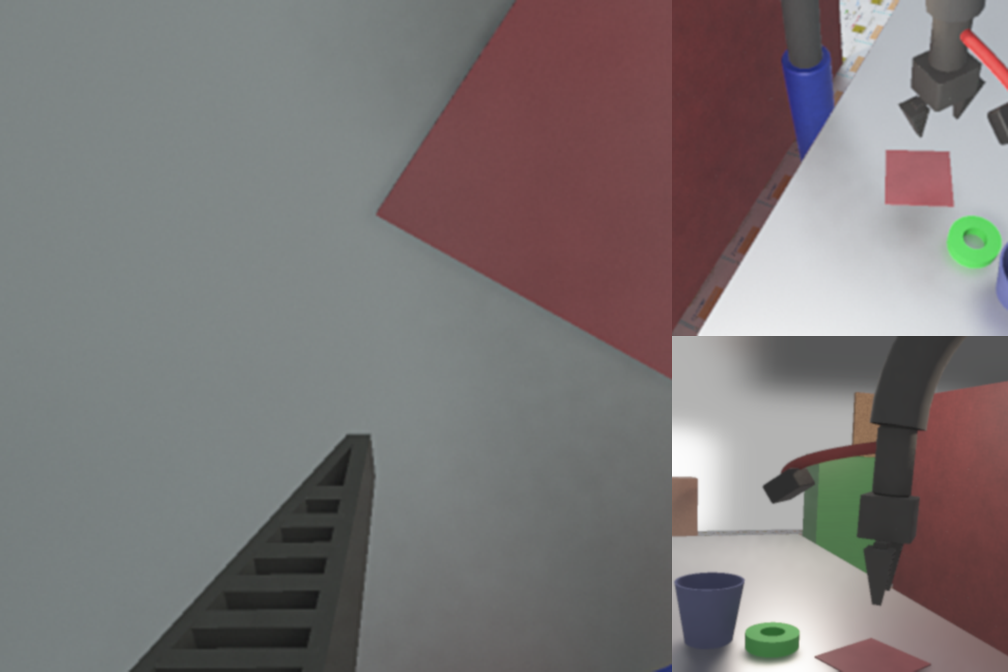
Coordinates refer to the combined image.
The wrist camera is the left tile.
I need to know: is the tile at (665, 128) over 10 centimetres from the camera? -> Yes.
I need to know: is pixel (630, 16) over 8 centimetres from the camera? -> Yes.
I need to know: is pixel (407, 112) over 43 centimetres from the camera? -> No.
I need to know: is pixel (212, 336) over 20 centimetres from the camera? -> Yes.
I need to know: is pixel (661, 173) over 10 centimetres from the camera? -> Yes.
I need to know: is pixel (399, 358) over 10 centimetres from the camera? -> Yes.
